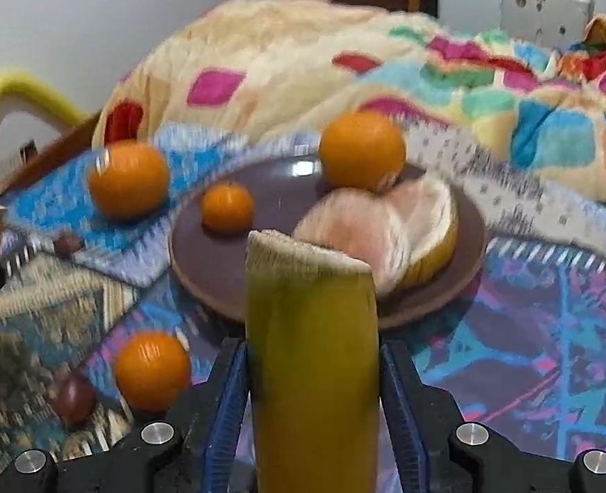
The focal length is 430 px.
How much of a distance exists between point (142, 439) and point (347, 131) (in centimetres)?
25.7

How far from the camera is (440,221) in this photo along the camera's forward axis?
23.6 cm

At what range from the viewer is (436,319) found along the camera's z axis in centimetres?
22.0

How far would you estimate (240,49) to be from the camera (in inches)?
27.94

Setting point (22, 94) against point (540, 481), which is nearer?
point (540, 481)

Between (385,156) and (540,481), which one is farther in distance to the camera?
(385,156)

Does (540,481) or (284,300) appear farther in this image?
(284,300)

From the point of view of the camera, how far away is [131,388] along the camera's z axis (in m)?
0.167

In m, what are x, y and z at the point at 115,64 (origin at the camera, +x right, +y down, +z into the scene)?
(-0.756, -0.730, 1.503)

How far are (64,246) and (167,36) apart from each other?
1.804 m

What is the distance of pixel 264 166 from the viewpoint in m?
0.333

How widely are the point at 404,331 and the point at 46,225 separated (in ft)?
1.005

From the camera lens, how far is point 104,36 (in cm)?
140.3

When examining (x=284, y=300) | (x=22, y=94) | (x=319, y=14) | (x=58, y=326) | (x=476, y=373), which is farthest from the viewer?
(x=22, y=94)

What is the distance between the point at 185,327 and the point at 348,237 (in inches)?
3.98

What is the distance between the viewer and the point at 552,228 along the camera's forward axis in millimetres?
266

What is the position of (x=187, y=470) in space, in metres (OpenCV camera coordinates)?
(-0.021, 0.041, 0.070)

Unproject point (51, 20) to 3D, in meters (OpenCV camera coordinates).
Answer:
(-0.870, -0.777, 1.147)

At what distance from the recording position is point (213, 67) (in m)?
0.676

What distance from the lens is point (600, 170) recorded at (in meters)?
0.429

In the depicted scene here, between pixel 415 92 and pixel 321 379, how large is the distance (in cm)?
51.2

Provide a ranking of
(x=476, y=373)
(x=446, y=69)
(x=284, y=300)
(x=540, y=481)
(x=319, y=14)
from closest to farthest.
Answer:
(x=540, y=481)
(x=284, y=300)
(x=476, y=373)
(x=446, y=69)
(x=319, y=14)

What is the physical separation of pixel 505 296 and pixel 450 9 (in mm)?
1986
